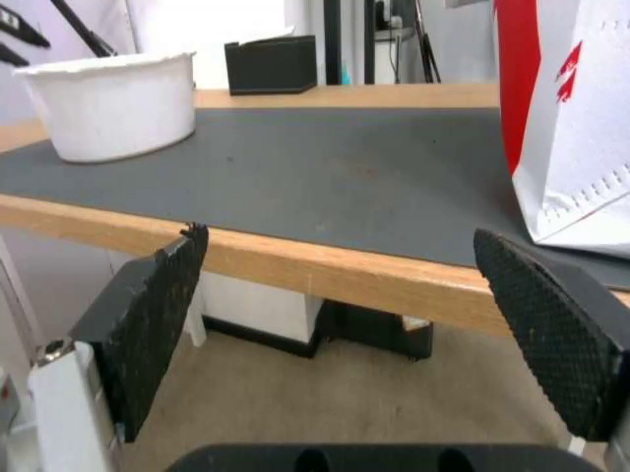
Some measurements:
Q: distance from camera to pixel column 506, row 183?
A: 11.8 inches
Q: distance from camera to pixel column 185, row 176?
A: 14.7 inches
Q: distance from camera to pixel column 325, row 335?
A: 51.2 inches
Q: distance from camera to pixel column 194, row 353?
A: 51.4 inches
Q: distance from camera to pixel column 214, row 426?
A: 41.9 inches
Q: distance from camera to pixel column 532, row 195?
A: 8.6 inches
